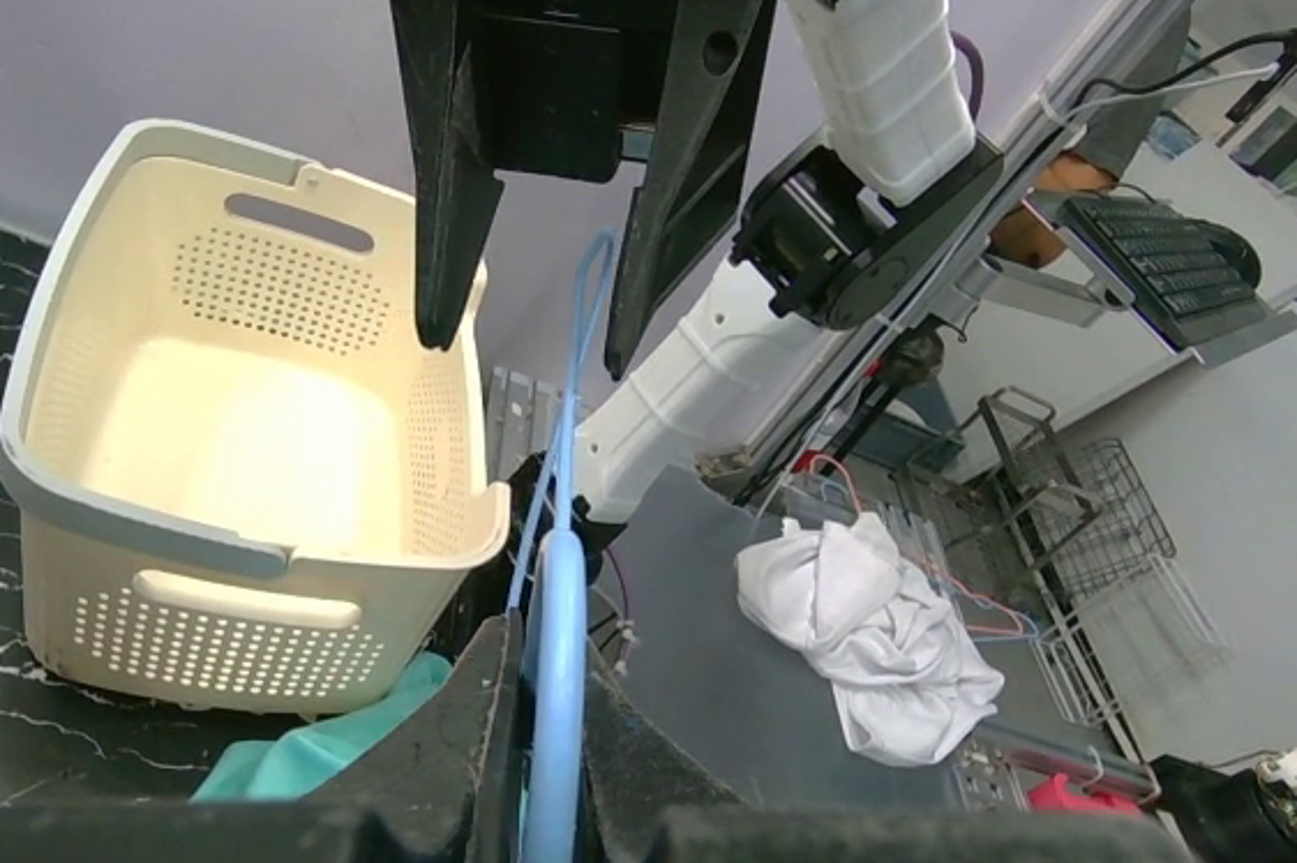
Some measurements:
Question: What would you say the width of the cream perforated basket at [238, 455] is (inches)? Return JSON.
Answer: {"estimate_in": 10.3}

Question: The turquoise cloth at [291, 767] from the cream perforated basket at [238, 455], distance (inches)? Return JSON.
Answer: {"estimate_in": 12.1}

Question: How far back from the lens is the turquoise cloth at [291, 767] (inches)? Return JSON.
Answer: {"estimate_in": 19.2}

